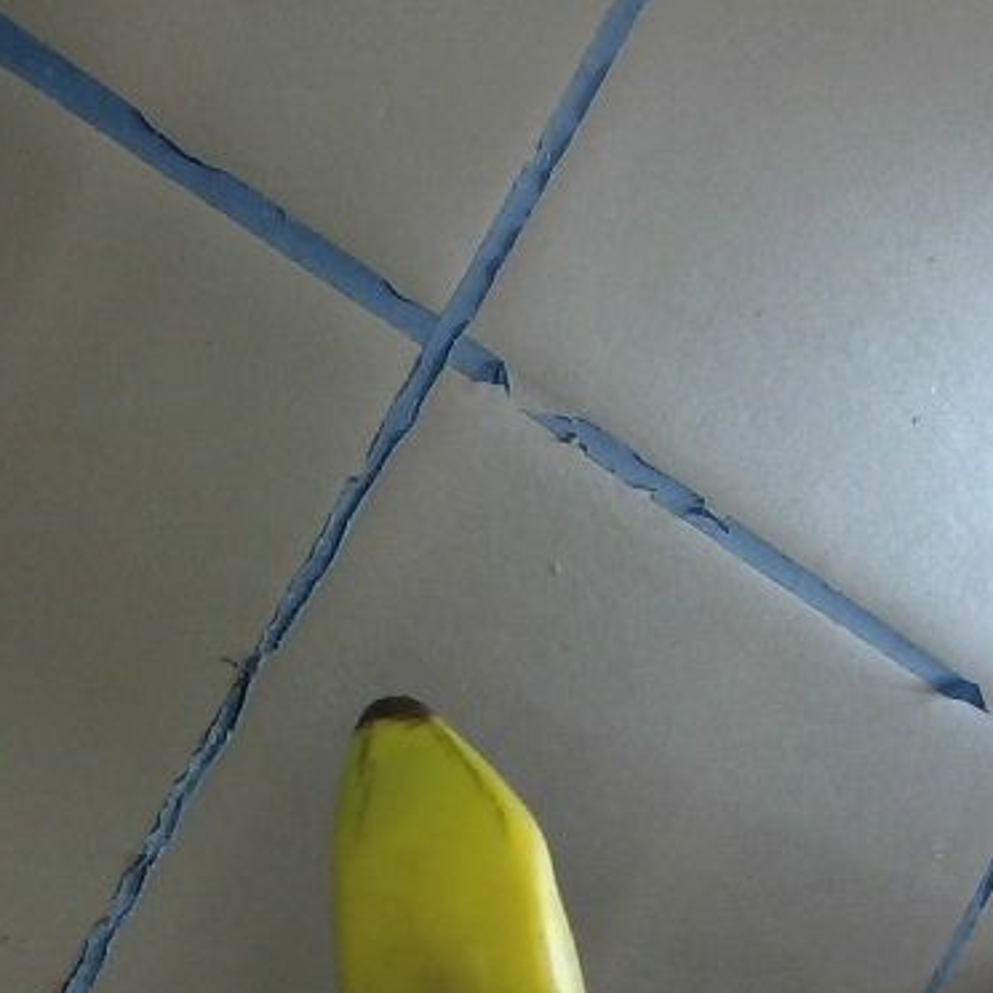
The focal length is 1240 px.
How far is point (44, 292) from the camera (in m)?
0.307
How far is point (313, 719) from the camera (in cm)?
36.9
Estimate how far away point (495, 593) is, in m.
0.391
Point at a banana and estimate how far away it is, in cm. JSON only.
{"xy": [452, 924], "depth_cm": 15.5}
